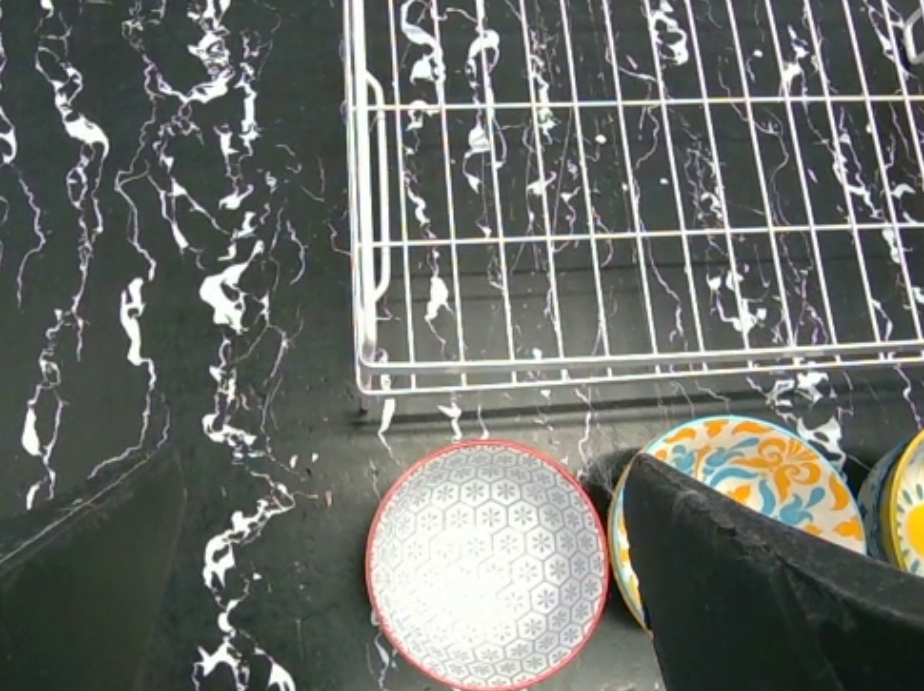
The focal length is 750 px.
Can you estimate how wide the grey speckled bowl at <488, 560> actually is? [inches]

4.6in

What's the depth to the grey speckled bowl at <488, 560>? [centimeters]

38.7cm

